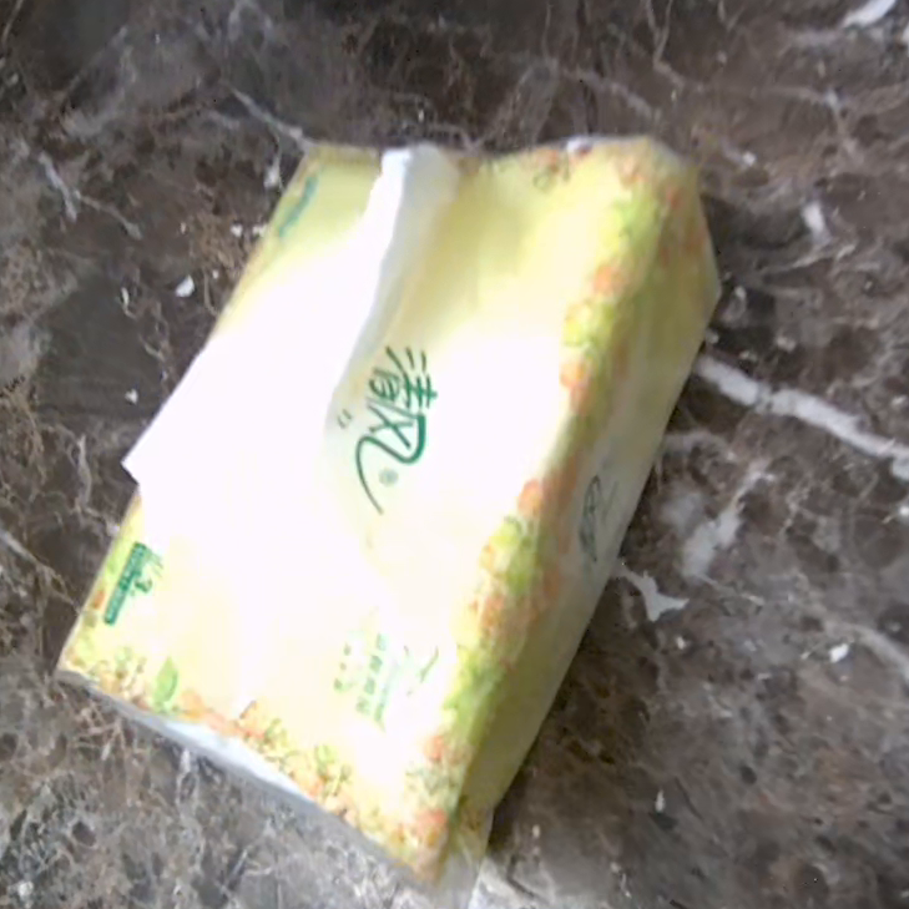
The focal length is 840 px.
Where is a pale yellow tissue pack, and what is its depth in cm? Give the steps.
Pixel: (392, 463)
Edge pixels: (249, 773), (541, 148)
Apparent size = √((541 - 249)² + (773 - 148)²) = 690 px
True size ≈ 11.4 cm
Depth = focal length · true size / apparent size = 840 · 11.4 / 690 = 13.9 cm
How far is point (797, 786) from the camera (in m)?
0.15
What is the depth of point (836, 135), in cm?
19.2
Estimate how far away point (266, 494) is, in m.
0.15
